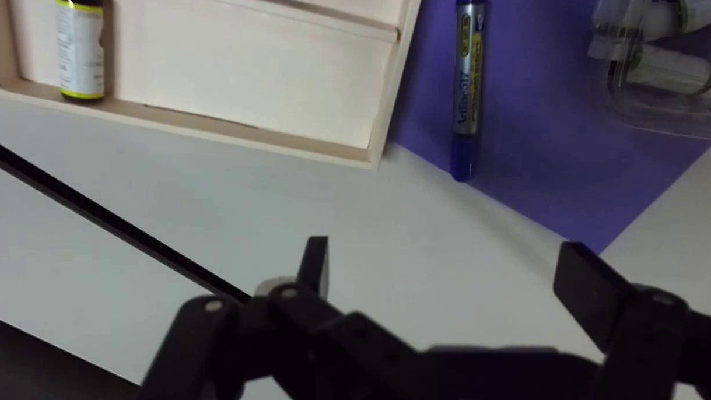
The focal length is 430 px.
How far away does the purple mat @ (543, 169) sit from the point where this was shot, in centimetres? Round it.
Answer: The camera is 33 centimetres from the purple mat @ (543, 169).
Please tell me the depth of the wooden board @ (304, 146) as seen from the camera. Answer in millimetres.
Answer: Approximately 301 millimetres.
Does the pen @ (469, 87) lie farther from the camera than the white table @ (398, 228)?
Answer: no
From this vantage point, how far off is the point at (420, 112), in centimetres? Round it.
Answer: Approximately 31 centimetres.
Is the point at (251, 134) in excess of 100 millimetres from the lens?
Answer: yes
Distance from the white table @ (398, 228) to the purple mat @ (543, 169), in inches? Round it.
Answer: They're about 5 inches apart.
